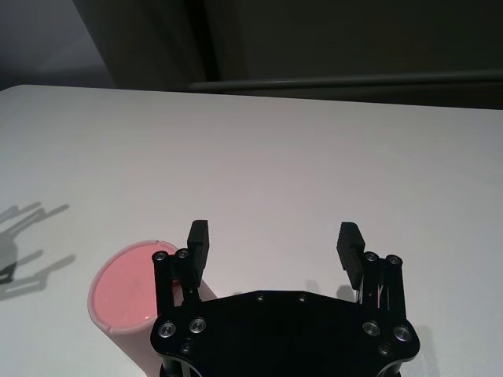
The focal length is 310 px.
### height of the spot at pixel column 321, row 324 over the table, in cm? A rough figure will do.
About 11 cm

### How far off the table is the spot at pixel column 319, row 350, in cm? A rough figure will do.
About 11 cm

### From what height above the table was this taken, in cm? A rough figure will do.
About 21 cm

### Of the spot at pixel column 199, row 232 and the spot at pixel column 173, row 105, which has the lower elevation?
The spot at pixel column 173, row 105

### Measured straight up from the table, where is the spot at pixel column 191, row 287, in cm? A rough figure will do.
About 10 cm

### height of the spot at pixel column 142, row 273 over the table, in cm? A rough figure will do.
About 8 cm

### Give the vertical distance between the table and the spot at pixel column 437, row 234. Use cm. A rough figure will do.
About 0 cm

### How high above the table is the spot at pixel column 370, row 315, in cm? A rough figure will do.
About 10 cm

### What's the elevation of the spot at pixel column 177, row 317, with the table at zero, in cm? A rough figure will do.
About 11 cm

